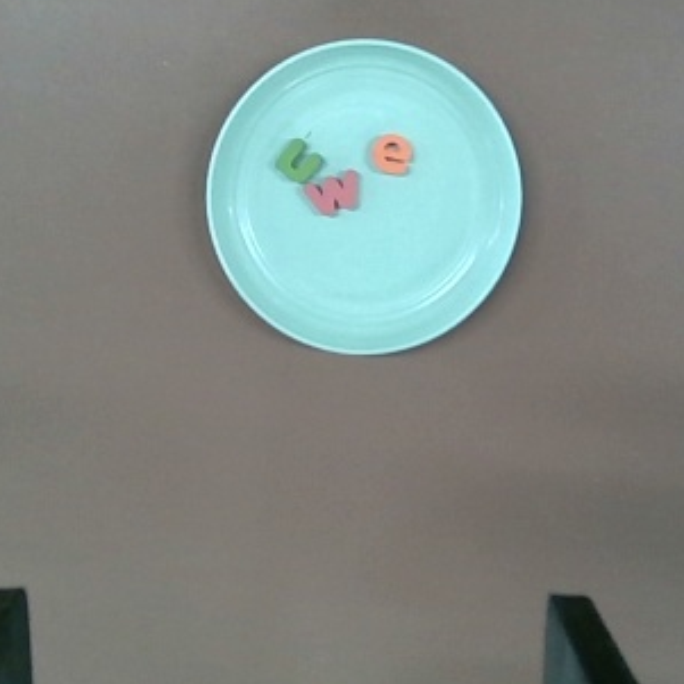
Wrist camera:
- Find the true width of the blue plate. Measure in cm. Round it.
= 20
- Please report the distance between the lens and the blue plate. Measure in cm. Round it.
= 59
